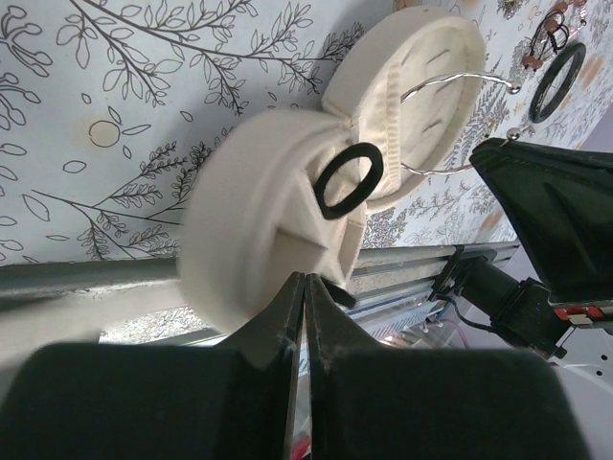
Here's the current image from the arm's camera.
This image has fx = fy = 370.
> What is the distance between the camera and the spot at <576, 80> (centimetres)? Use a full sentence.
The spot at <576, 80> has a depth from the camera of 41.2 cm.
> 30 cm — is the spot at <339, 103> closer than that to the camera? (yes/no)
Yes.
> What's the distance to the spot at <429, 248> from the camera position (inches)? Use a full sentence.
Seen from the camera, the spot at <429, 248> lies at a depth of 15.5 in.
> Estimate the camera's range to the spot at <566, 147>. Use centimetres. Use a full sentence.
The distance between the lens and the spot at <566, 147> is 56.8 cm.
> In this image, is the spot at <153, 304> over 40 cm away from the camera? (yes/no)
No.
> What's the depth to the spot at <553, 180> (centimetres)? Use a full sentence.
In this image, the depth of the spot at <553, 180> is roughly 17.0 cm.
